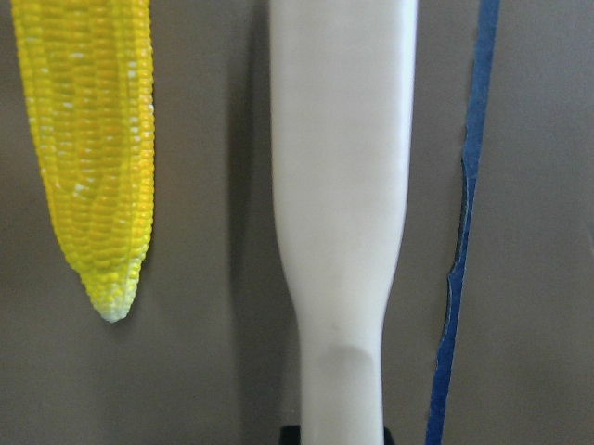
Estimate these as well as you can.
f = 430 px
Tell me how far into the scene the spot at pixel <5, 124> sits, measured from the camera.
Around 21.3 cm.
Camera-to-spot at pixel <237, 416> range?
Around 25.5 cm.
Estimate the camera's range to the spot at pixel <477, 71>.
Around 21.8 cm.
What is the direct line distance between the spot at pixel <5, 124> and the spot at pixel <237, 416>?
Around 20.2 cm.
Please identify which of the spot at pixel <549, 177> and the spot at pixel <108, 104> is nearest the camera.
The spot at pixel <108, 104>.
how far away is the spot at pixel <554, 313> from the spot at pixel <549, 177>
Around 8.1 cm.
